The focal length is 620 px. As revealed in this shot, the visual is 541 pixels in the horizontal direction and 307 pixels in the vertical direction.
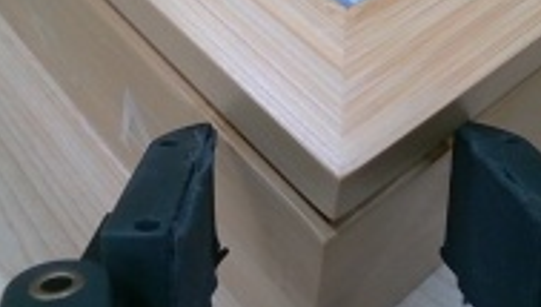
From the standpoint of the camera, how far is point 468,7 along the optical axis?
94 millimetres

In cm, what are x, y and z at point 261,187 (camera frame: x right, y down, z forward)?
(-0.1, 0.5, 9.5)

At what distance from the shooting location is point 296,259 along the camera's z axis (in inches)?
3.87

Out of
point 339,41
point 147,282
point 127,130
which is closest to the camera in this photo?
point 147,282

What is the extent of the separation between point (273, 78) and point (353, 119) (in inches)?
0.49

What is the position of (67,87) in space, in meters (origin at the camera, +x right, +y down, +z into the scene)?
(-0.065, -0.021, 0.200)

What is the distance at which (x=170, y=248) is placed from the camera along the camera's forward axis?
0.07 meters

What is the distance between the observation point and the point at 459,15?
0.304 feet

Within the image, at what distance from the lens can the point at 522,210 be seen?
2.83 inches

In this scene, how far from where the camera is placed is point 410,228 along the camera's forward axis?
0.11 meters

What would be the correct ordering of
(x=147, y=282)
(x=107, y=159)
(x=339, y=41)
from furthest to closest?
(x=107, y=159)
(x=339, y=41)
(x=147, y=282)

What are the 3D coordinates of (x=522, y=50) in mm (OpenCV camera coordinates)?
(37, -15, 90)

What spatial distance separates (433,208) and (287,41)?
0.04 meters

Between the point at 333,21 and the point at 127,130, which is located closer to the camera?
the point at 333,21

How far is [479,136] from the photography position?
86 millimetres

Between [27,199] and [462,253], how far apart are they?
138 millimetres

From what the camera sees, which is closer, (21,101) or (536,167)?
(536,167)

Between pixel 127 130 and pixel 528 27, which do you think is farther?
pixel 127 130

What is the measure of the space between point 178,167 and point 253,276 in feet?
0.19

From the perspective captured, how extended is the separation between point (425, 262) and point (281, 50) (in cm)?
8.5

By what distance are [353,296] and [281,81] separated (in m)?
0.05

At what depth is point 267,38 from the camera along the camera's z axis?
89mm

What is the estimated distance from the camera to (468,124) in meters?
0.09
